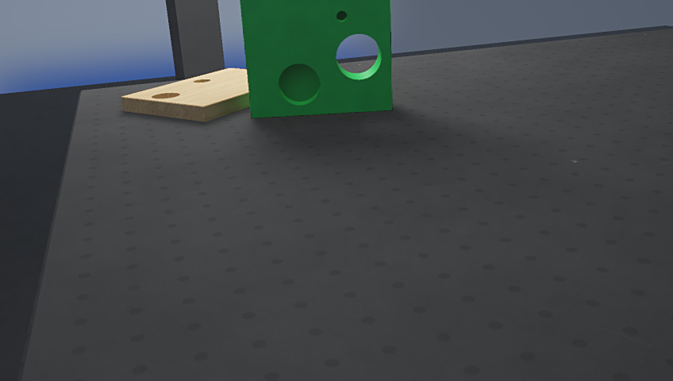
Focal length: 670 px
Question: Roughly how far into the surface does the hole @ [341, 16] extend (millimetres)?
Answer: 11

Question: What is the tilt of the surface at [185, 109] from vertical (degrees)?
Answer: 0

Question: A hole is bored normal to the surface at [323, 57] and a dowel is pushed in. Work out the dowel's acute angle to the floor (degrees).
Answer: 0

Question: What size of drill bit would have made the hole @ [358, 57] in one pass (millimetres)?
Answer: 31

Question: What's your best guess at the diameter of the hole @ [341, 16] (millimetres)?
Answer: 7

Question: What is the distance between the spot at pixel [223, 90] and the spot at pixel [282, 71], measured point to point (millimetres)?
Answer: 73

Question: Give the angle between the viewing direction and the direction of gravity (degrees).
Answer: 70

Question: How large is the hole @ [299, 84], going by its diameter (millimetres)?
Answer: 29

